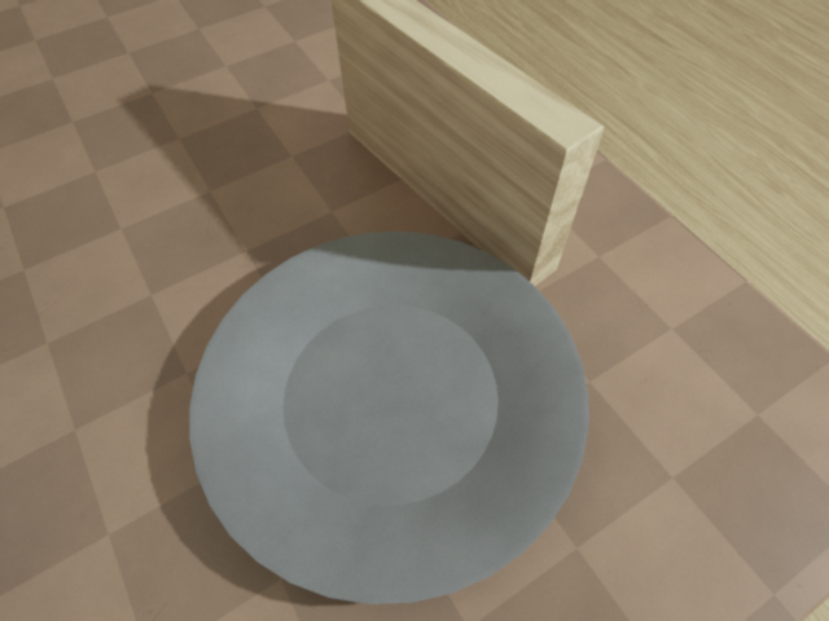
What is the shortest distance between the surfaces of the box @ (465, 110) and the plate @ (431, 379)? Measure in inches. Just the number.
0.2
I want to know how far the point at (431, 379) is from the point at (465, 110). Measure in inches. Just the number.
5.1
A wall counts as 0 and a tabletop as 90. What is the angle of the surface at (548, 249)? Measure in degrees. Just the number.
0
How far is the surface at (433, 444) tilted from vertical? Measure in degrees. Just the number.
90
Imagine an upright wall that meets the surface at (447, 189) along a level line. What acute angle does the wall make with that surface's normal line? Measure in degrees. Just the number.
90
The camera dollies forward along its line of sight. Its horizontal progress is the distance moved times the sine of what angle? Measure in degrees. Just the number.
32
